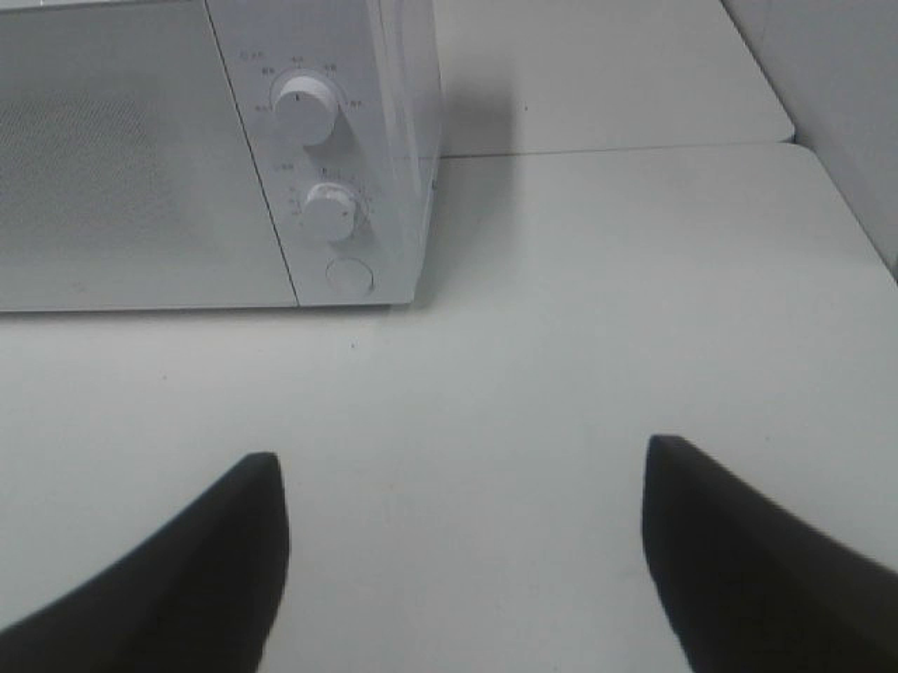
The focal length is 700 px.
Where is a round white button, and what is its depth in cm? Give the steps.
Pixel: (306, 105)
Endpoints: (287, 128), (330, 86)
Size in the image = √((330 − 287)² + (128 − 86)²) = 60 px
Real size ≈ 3.6 cm
Depth = focal length × real size ÷ size in the image = 700 × 3.6 ÷ 60 = 42.0 cm
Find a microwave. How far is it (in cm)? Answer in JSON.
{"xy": [206, 153], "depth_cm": 45.7}
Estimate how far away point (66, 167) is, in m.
0.471
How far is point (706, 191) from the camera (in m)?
0.659
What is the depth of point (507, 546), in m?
0.413
